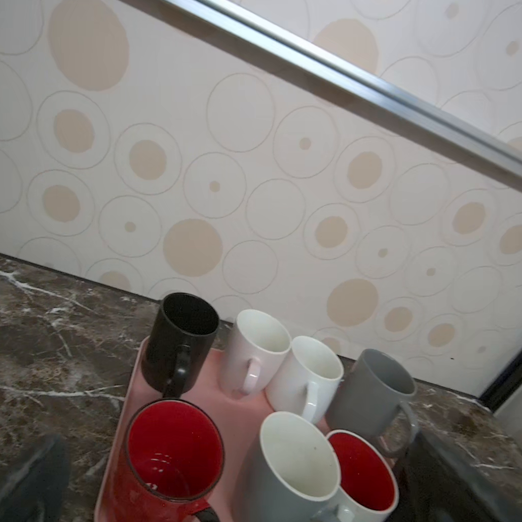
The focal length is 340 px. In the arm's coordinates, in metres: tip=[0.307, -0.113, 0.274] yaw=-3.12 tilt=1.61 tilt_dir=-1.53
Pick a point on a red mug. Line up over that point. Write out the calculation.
Red mug: pixel (170, 461)
Where the gripper would land: below the picture
Gap right in the picture ≈ 0.034 m
Gap up in the picture ≈ 0.174 m
Picture right, in the arm's axes = (cos(yaw), sin(yaw)) = (cos(-3.12), sin(-3.12)) = (-1.000, -0.022)
Picture up, in the arm's axes = (-sin(yaw), cos(yaw)) = (0.022, -1.000)
Move = gap right × picture right + gap up × picture up = 0.034 × (-1.000, -0.022) + 0.174 × (0.022, -1.000) = (-0.030, -0.175) m
Goal = tip + move = (0.307, -0.113) + (-0.030, -0.175) = (0.277, -0.288) m
Length of the move = √((-0.030)² + (-0.175)²) = 0.178 m
Lined up to begin with (within 0.02 m)? 0.178 ≥ 0.02, so no
